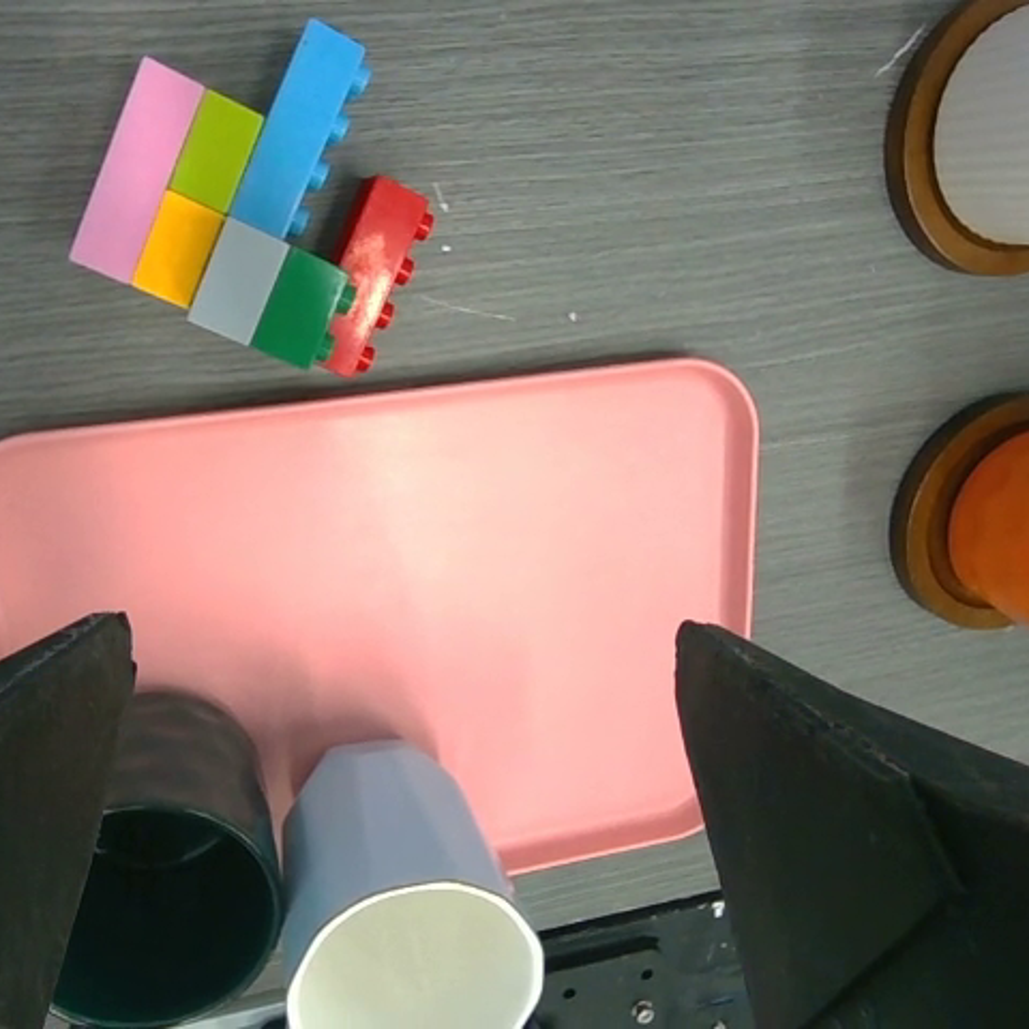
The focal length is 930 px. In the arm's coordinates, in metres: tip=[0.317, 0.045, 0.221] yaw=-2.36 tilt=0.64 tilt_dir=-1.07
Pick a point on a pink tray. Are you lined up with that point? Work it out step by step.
Pink tray: at (412, 567)
Spot straight below the gripper: (297, 427)
Offset right in the image: about 0.043 m
Offset up in the image: about -0.059 m
Image right, in the arm's axes = (cos(yaw), sin(yaw)) = (cos(-2.36), sin(-2.36)) = (-0.710, -0.704)
Image up, in the arm's axes = (-sin(yaw), cos(yaw)) = (0.704, -0.710)
Move = offset right * image right + offset up * image up = 0.043 * (-0.710, -0.704) + (-0.059) * (0.704, -0.710) = (-0.072, 0.012) m
Goal = tip + move = (0.317, 0.045) + (-0.072, 0.012) = (0.245, 0.057) m
Distance to move = sqrt((-0.072)^2 + 0.012^2) = 0.073 m
Lined up (within 0.02 m)? 0.073 >= 0.02, so no
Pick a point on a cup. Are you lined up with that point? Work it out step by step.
Cup: at (412, 948)
Spot straight below the gripper: (297, 427)
Offset right in the image: about 0.022 m
Offset up in the image: about -0.148 m
Image right, in the arm's axes = (cos(yaw), sin(yaw)) = (cos(-2.36), sin(-2.36)) = (-0.710, -0.704)
Image up, in the arm's axes = (-sin(yaw), cos(yaw)) = (0.704, -0.710)
Move = offset right * image right + offset up * image up = 0.022 * (-0.710, -0.704) + (-0.148) * (0.704, -0.710) = (-0.120, 0.090) m
Goal = tip + move = (0.317, 0.045) + (-0.120, 0.090) = (0.197, 0.135) m
Distance to move = sqrt((-0.120)^2 + 0.090^2) = 0.150 m
Lined up (within 0.02 m)? 0.150 >= 0.02, so no
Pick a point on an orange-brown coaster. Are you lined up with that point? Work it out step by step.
Orange-brown coaster: at (1012, 412)
Spot straight below the gripper: (297, 427)
Offset right in the image: about 0.305 m
Offset up in the image: about -0.004 m
Image right, in the arm's axes = (cos(yaw), sin(yaw)) = (cos(-2.36), sin(-2.36)) = (-0.710, -0.704)
Image up, in the arm's axes = (-sin(yaw), cos(yaw)) = (0.704, -0.710)
Move = offset right * image right + offset up * image up = 0.305 * (-0.710, -0.704) + (-0.004) * (0.704, -0.710) = (-0.219, -0.212) m
Goal = tip + move = (0.317, 0.045) + (-0.219, -0.212) = (0.098, -0.167) m
Distance to move = sqrt((-0.219)^2 + (-0.212)^2) = 0.305 m
Lined up (within 0.02 m)? 0.305 >= 0.02, so no
